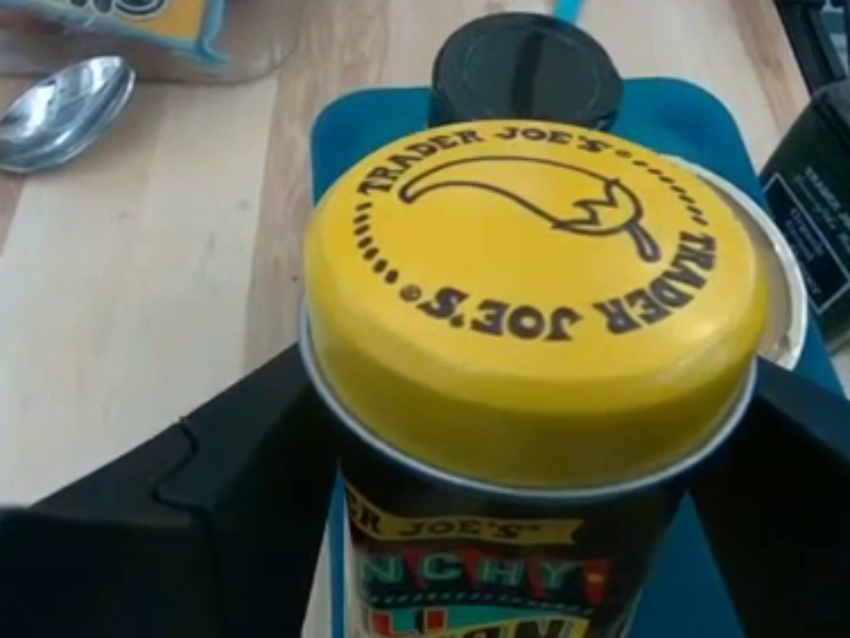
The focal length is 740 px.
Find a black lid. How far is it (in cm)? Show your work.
Pixel: (521, 64)
Opposite edges: (436, 67), (619, 72)
Apparent size = √((619 − 436)² + (72 − 67)²) = 183 px
Actual size ≈ 4.3 cm
Distance = focal length × actual size ÷ apparent size = 740 × 4.3 ÷ 183 = 17.4 cm
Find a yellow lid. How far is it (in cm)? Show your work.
Pixel: (536, 274)
Opposite edges: (308, 305), (765, 305)
Apparent size = 765 − 308 = 457 px
Actual size ≈ 4.4 cm
Distance = focal length × actual size ÷ apparent size = 740 × 4.4 ÷ 457 = 7.1 cm
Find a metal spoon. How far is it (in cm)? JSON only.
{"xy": [64, 114], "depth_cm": 26.8}
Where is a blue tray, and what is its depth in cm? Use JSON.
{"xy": [677, 121], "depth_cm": 22.8}
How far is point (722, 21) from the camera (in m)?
0.345
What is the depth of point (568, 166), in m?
0.082
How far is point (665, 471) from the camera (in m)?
0.068
